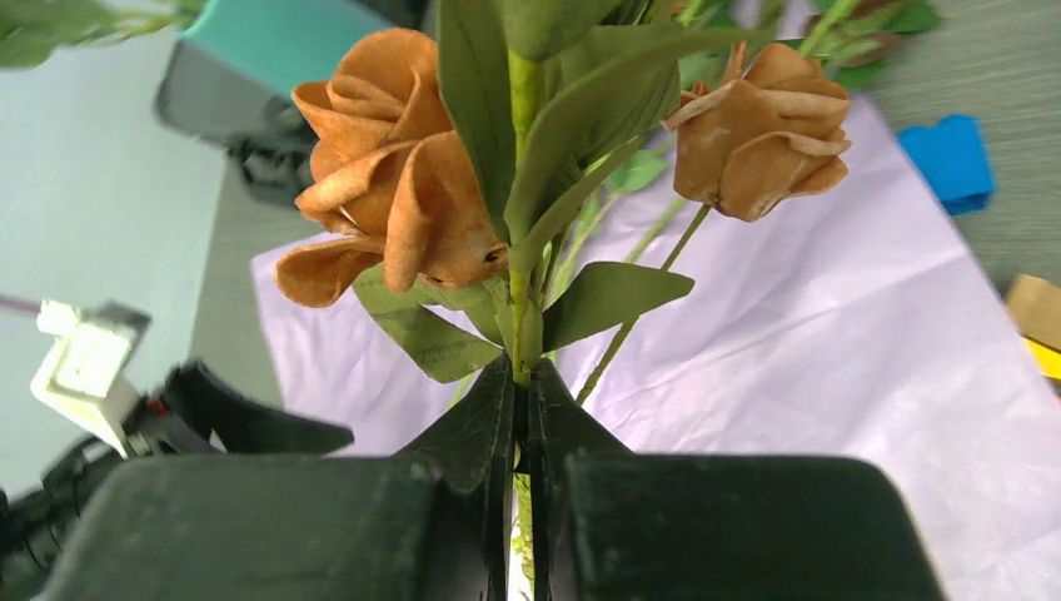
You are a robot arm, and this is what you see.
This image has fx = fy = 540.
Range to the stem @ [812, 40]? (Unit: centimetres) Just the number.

30.2

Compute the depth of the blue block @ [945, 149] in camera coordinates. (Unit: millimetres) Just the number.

257

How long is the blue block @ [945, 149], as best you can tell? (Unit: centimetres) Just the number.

4.5

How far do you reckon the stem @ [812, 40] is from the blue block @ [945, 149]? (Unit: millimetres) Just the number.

96

